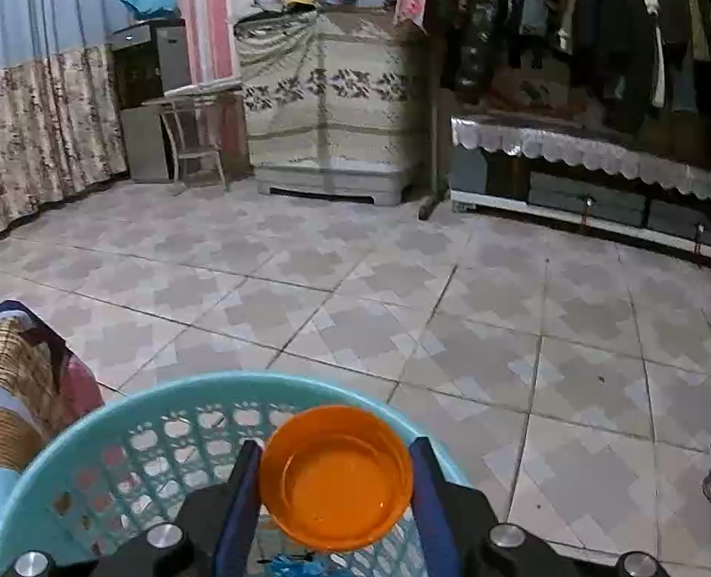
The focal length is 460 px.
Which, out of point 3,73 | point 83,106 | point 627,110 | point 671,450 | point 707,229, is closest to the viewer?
point 671,450

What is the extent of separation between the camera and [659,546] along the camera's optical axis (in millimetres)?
590

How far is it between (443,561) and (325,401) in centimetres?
19.4

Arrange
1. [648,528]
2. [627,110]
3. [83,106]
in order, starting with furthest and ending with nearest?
[83,106], [627,110], [648,528]

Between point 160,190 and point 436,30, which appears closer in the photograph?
point 436,30

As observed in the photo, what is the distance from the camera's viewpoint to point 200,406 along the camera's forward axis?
269 millimetres

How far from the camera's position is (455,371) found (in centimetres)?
104.1

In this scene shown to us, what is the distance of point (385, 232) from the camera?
174.6 centimetres

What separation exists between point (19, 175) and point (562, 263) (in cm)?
279.5

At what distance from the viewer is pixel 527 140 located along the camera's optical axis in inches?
66.44

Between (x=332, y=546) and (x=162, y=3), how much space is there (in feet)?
9.823

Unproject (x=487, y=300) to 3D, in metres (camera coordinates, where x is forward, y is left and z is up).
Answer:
(1.308, -0.385, -0.031)

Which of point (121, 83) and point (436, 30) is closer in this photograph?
point (436, 30)

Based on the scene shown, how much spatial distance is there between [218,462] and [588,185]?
1.810 metres

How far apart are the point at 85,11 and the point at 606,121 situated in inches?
116.30

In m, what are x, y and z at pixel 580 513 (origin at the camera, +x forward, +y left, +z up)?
(0.683, -0.414, -0.393)

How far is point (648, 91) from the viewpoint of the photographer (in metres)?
1.262

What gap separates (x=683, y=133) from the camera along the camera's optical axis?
1.436 metres

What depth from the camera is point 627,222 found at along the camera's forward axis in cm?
164.9

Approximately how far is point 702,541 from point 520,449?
1.444ft

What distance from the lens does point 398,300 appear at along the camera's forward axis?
131.9cm

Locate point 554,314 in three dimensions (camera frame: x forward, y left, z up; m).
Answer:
(1.239, -0.574, -0.066)

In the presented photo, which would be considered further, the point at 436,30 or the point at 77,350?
the point at 436,30
